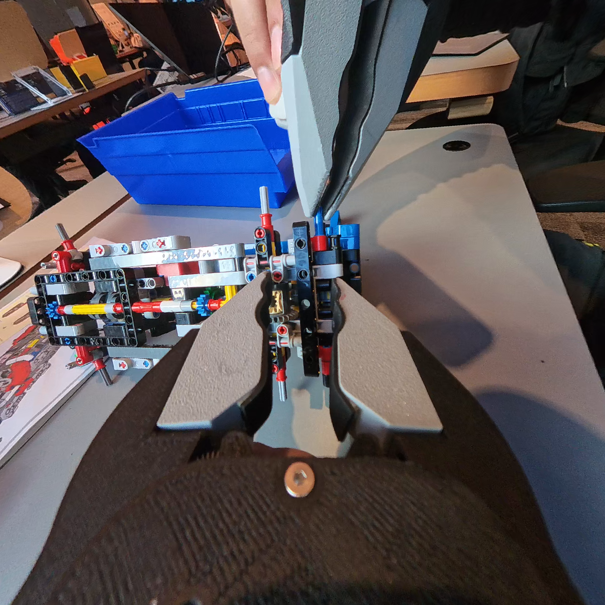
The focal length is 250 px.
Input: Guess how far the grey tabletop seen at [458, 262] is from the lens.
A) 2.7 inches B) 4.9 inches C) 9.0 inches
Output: C)
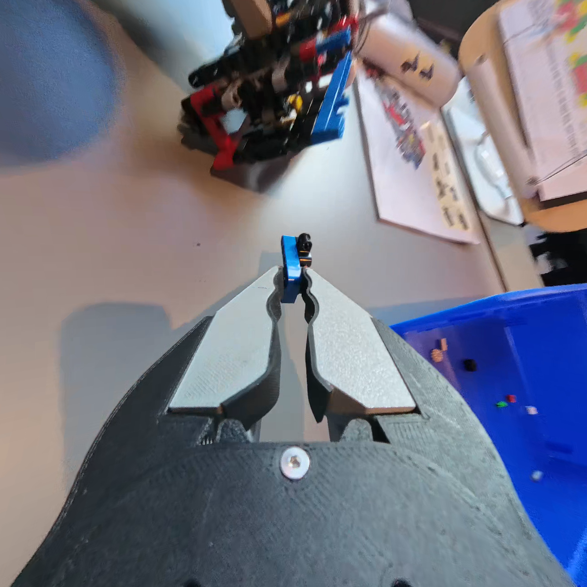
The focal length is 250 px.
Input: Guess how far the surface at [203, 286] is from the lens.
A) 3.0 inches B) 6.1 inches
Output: B)
